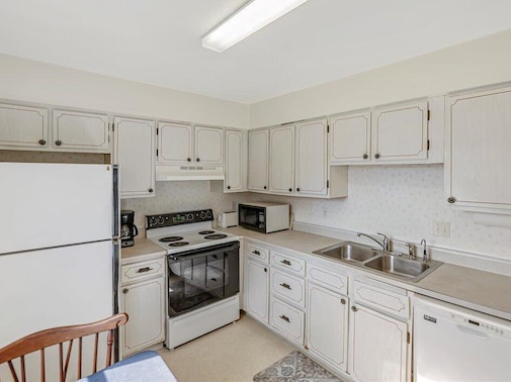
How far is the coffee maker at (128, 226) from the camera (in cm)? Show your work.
Edge pixels: (129, 209), (129, 246)
True size ≈ 33.9 cm
Size in pixels = 246 − 209 = 37 px
Focal length ≈ 280 px
Distance from the camera = focal length × true size ÷ size in pixels = 280 × 33.9 ÷ 37 = 256.5 cm
